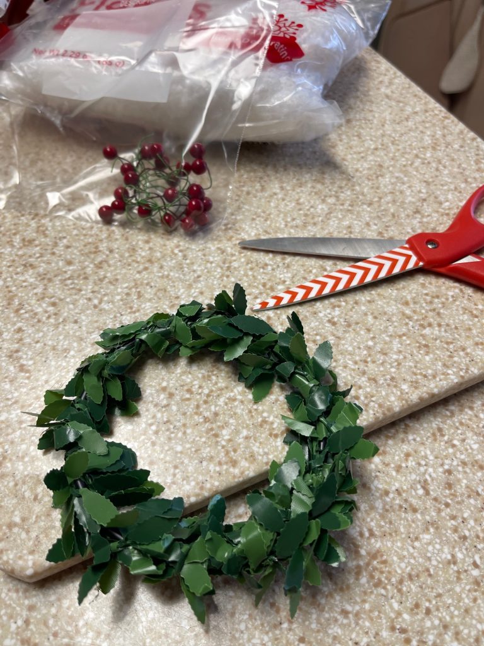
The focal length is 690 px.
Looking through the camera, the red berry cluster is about 415 mm away.
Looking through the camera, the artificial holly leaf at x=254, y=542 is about 272 mm away.
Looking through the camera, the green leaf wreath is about 278 mm away.
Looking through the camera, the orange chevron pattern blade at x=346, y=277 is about 364 mm away.
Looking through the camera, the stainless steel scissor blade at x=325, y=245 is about 377 mm away.
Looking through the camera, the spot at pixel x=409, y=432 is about 335 mm away.
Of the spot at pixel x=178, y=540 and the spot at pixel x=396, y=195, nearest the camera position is the spot at pixel x=178, y=540.
